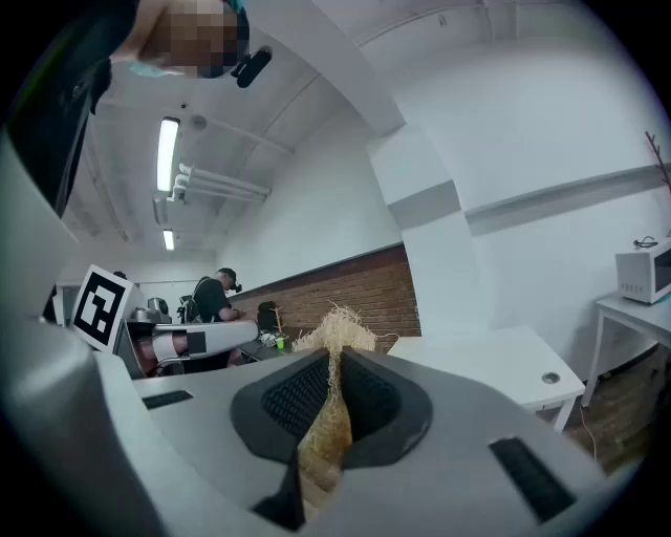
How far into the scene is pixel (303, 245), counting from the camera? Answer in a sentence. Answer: Its depth is about 1.68 meters.
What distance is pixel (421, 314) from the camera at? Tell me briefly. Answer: Roughly 0.91 meters.
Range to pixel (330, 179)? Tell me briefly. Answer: 1.43 meters, roughly.
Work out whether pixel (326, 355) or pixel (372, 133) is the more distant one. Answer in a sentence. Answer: It would be pixel (372, 133).
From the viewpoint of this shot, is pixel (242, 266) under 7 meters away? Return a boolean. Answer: True
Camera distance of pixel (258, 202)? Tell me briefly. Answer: 2.27 meters from the camera.
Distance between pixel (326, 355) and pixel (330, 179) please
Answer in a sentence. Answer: That's roughly 1.63 meters.
